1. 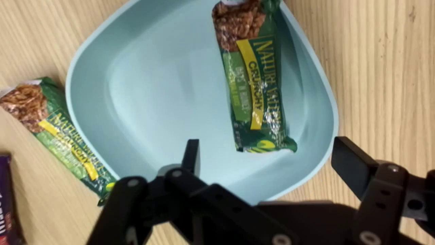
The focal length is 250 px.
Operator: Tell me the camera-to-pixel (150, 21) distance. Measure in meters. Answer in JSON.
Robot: {"answer_m": 0.191}
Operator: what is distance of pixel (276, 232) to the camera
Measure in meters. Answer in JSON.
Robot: {"answer_m": 0.071}
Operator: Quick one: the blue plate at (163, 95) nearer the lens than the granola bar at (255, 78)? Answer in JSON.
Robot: {"answer": false}
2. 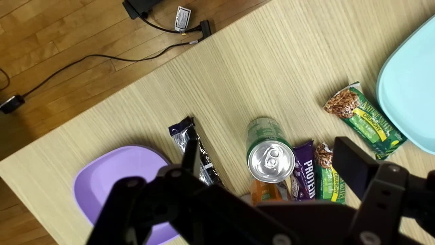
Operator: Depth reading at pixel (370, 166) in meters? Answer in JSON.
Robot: {"answer_m": 0.119}
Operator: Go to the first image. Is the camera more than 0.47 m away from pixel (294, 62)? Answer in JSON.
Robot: {"answer": false}
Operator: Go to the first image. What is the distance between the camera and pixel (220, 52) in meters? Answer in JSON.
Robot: {"answer_m": 0.168}
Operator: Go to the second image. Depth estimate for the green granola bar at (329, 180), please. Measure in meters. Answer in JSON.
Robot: {"answer_m": 0.374}
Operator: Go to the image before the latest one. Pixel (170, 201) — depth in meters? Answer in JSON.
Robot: {"answer_m": 0.107}
